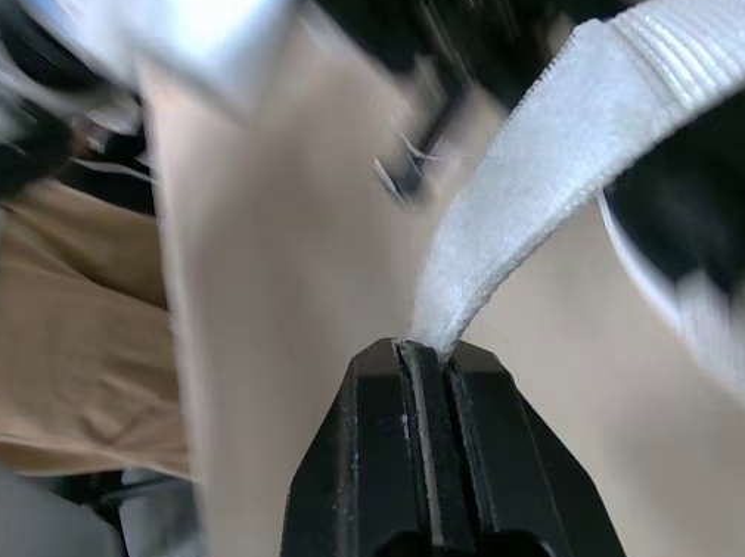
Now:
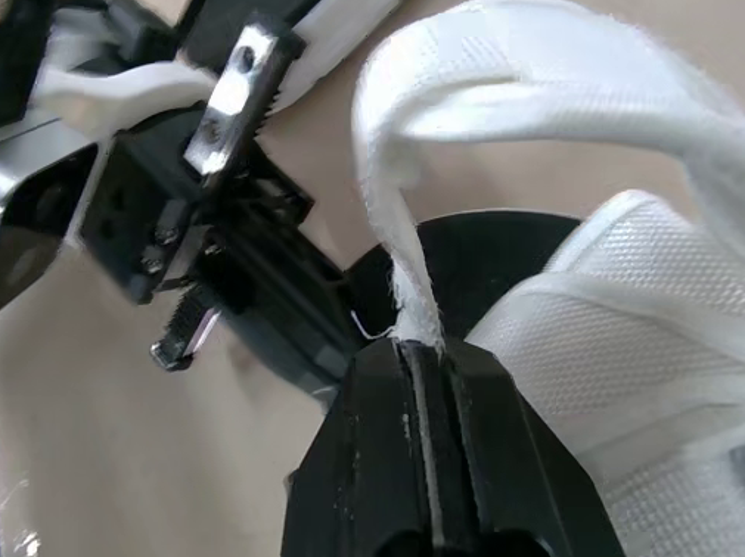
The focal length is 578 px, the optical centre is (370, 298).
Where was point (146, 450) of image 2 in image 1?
[341, 340]
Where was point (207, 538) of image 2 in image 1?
hidden
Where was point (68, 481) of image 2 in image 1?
[249, 378]
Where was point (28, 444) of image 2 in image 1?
[205, 344]
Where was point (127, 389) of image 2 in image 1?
[316, 279]
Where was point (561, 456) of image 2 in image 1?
on the gripper
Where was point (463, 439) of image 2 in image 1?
on the gripper
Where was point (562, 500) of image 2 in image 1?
on the gripper
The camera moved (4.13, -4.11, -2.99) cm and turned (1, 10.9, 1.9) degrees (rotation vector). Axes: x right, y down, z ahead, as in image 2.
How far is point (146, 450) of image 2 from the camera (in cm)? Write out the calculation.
Same point in image 1: (341, 340)
Lens distortion: small
Without the rotation = (341, 340) rotated by (-1, -10.9, -1.9) degrees = (230, 354)
Parallax in y = 354 - 450 = -96 px
Pixels from centre = 354 - 298 = 56 px
Depth = (focal length * move down - pixels from centre * move ahead) / parallax = (578 * (-4.11) - 56 * (-2.99)) / (-96) = (-2375.58 - (-167.44)) / (-96) = -2208.14 / (-96) = 23.0 cm
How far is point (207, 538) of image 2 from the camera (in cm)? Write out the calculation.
Same point in image 1: hidden, so can't triangulate
Depth: about 20.1 cm
